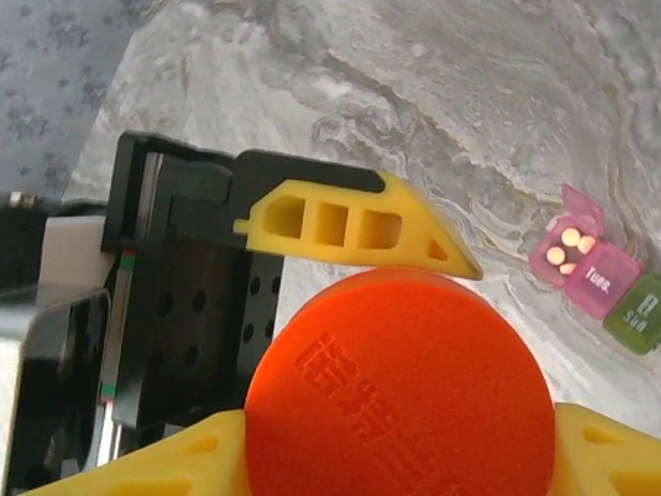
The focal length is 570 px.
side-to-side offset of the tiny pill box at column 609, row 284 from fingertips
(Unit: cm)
right 12.3 cm

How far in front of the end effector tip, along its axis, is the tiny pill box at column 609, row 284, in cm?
approximately 21.1 cm

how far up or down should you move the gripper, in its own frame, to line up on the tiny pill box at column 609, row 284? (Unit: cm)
down 9.6 cm

